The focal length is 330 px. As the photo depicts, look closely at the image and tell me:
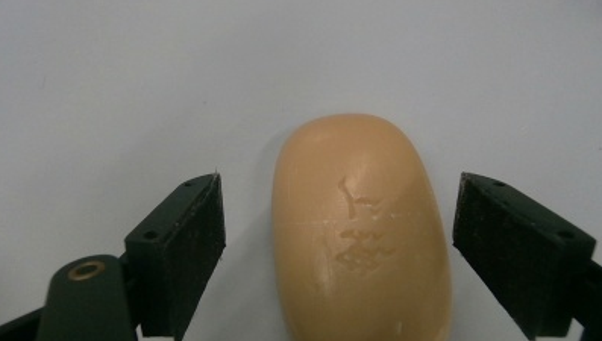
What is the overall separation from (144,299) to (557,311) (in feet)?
0.274

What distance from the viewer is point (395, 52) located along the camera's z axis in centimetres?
15.8

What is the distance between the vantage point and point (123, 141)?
147 mm

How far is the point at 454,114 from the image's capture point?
145 millimetres

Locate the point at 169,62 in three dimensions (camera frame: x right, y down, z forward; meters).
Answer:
(-0.064, -0.052, 0.161)

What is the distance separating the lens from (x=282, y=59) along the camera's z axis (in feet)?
0.522

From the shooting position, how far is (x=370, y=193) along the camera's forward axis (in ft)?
0.352

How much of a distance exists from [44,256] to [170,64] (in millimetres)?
99

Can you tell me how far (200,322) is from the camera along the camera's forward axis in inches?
4.71

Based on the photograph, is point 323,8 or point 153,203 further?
point 323,8

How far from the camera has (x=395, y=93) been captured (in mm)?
150

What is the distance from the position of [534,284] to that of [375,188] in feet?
0.166

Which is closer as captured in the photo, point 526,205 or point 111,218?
point 526,205

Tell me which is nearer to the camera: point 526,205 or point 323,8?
point 526,205

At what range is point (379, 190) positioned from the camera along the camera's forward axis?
0.108 m

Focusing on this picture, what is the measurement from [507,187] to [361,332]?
0.188ft

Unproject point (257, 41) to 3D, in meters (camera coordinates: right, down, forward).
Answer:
(-0.022, -0.064, 0.164)

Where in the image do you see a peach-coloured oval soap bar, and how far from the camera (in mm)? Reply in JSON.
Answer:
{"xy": [361, 238], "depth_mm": 102}
